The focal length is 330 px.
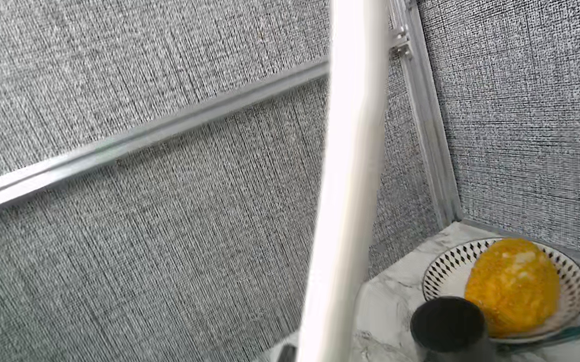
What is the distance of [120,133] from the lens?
497 mm

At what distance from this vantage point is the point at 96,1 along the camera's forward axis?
49.2cm

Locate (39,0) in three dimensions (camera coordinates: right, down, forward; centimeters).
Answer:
(-33.8, -22.9, 47.0)

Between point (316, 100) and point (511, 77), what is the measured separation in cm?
34.0

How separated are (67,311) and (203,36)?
445 mm

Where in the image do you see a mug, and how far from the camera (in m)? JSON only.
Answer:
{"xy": [455, 361], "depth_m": 0.329}

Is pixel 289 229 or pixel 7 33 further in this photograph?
pixel 289 229

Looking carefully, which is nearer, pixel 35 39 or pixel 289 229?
pixel 35 39

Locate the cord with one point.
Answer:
(345, 145)

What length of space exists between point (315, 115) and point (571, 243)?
19.42 inches

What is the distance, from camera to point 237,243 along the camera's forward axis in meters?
0.604

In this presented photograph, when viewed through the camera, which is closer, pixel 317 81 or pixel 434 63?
pixel 317 81

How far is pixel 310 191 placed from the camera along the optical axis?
0.645 m

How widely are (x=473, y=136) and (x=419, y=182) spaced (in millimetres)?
145

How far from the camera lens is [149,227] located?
0.549m

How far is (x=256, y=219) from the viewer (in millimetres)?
612

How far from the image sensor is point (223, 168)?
58.1 cm

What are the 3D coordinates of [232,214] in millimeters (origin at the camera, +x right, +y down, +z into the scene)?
(-99, 54, 595)

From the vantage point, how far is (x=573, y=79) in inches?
18.09
